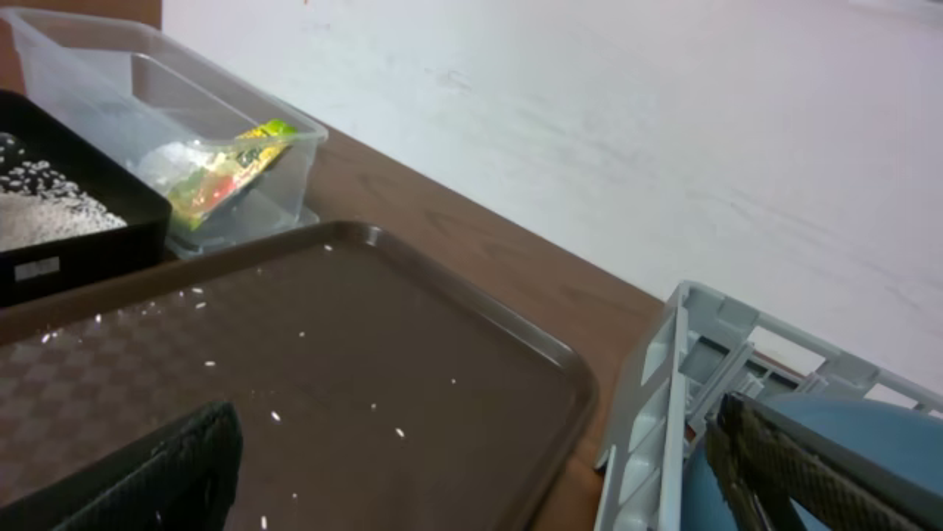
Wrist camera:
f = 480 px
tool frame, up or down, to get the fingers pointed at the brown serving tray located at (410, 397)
Down
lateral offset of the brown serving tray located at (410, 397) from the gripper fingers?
Left by 4 cm
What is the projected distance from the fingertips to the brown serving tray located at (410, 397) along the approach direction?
19 cm
